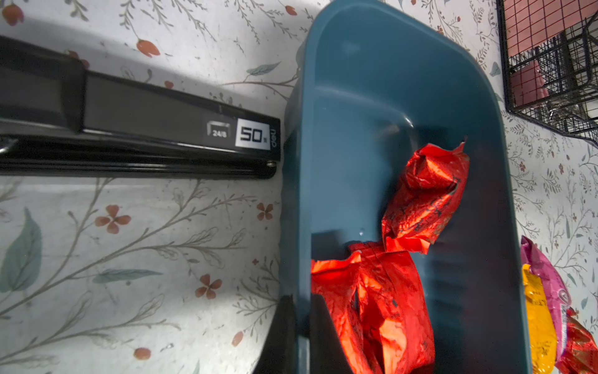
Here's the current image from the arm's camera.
Query: How far back from the lens is the red tea bag at <426, 199>? In cm, please.
Result: around 15 centimetres
Query: Looking at this frame, should the TCP go left to align with the red tea bag at <426, 199>?
Result: no
Query: wrist cam: the red tea bag at <426, 199> above or below the jaws' center line, how far
In cm, please.
Result: 1 centimetre up
